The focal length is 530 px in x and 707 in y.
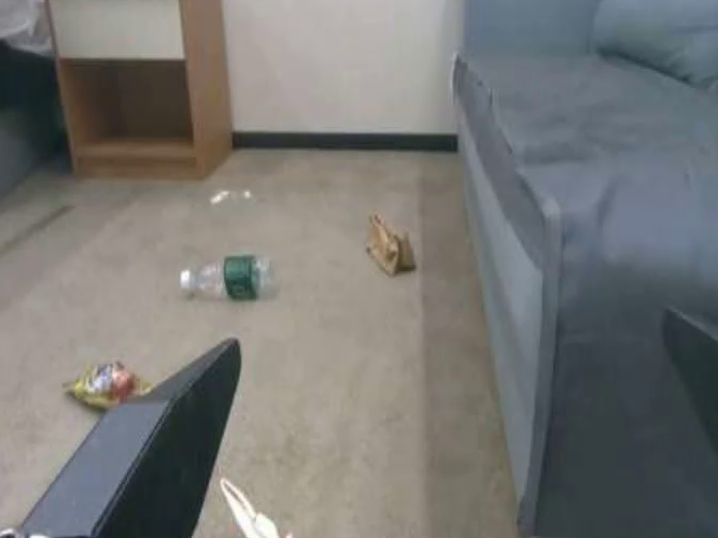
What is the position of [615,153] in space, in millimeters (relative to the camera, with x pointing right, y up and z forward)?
(286, 97, 566)

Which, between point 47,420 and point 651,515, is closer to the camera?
point 651,515

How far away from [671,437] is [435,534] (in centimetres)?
28.6

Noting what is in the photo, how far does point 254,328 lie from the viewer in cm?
98.5

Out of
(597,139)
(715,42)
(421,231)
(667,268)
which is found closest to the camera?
(667,268)

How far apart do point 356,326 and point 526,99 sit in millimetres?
419

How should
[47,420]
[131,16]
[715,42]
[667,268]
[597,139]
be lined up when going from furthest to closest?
[131,16]
[715,42]
[47,420]
[597,139]
[667,268]

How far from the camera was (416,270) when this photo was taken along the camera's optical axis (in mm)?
1157

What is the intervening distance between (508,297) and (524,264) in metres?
0.08

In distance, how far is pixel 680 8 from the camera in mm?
1051

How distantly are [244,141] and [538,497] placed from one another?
1721 mm

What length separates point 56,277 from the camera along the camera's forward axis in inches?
46.55

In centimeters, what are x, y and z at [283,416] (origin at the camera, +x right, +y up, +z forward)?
(-10.8, -16.3, 78.7)

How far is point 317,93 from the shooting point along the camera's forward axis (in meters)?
1.91

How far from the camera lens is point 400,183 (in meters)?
1.64

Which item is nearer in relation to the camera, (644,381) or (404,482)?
(644,381)

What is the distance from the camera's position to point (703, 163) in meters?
0.54

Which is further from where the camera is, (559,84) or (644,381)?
(559,84)

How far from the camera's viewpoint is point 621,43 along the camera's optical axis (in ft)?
4.28

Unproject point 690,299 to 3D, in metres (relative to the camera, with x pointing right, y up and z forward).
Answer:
(0.252, -0.017, 0.379)

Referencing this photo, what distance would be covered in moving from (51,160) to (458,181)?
1317 millimetres

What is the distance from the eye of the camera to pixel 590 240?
39.7 centimetres

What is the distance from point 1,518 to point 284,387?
36.3 centimetres
